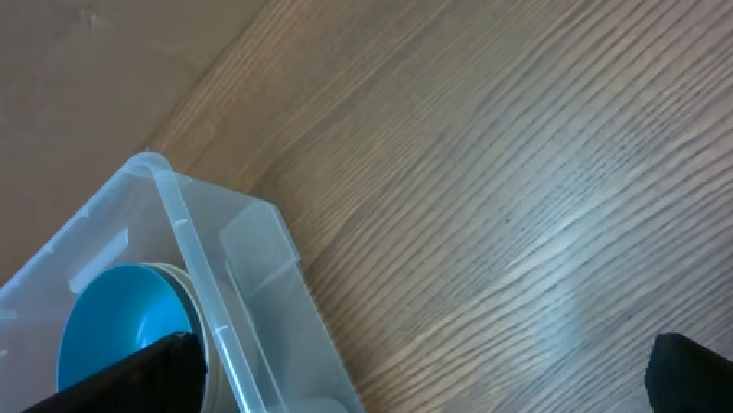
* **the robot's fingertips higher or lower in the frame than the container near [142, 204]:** Lower.
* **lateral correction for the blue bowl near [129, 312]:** Left.
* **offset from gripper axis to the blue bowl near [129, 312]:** 27.2 cm to the left and 21.4 cm down.
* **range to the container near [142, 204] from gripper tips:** 37.1 cm.
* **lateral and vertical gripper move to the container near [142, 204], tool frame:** 23.1 cm to the left and 10.1 cm down.
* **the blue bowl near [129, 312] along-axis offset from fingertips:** 27.3 cm.
